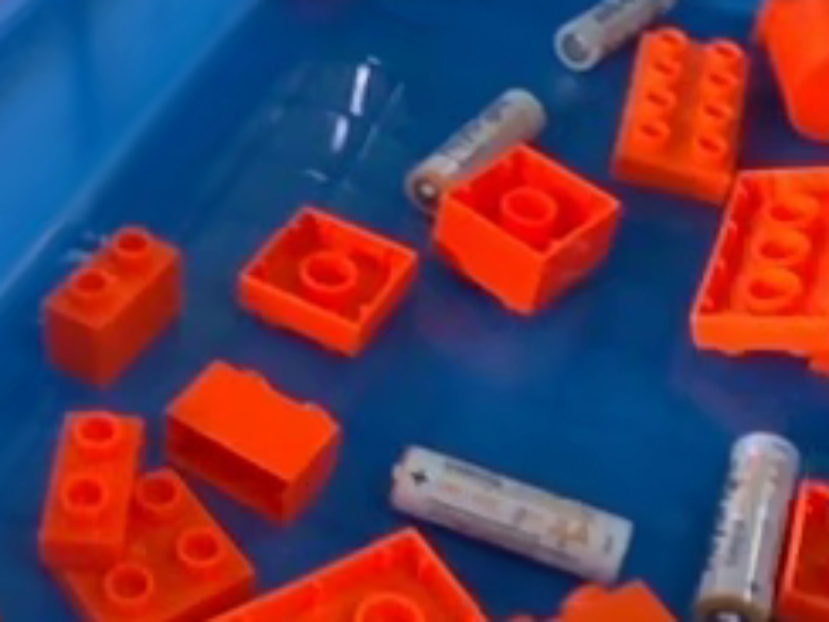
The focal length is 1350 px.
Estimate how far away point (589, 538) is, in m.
0.246
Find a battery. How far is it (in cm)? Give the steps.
Location: (439, 491)
Edge pixels: (391, 472), (622, 555)
Apparent size = sqrt((622 - 391)^2 + (555 - 472)^2) = 245 px
Physical size ≈ 4.5 cm
Distance from the camera = focal length * physical size / apparent size = 1350 * 4.5 / 245 = 24.8 cm
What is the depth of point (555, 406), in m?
0.285
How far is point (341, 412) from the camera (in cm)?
28.2
